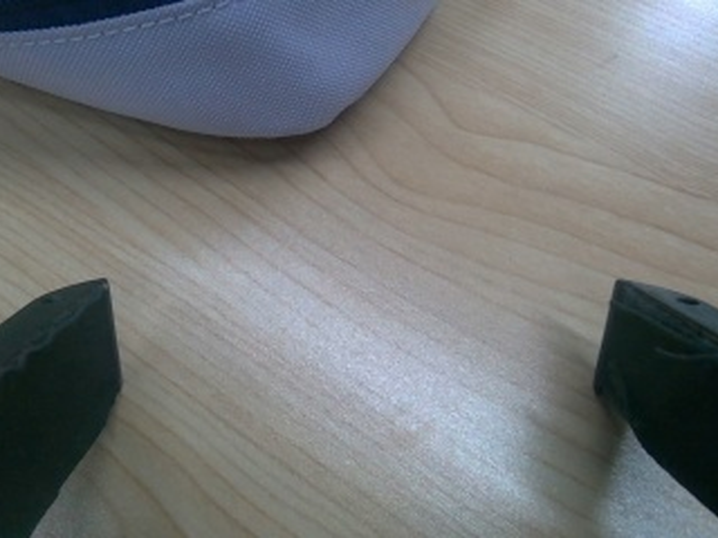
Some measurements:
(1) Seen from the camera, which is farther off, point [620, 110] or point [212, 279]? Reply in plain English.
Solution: Point [620, 110] is further.
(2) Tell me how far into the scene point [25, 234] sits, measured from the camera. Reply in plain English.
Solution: That's 10 centimeters.
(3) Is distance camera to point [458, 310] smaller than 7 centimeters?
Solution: No
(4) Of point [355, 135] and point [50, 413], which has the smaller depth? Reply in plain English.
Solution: Point [50, 413] is in front.
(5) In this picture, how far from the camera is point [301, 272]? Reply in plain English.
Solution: I'd say 11 centimeters.
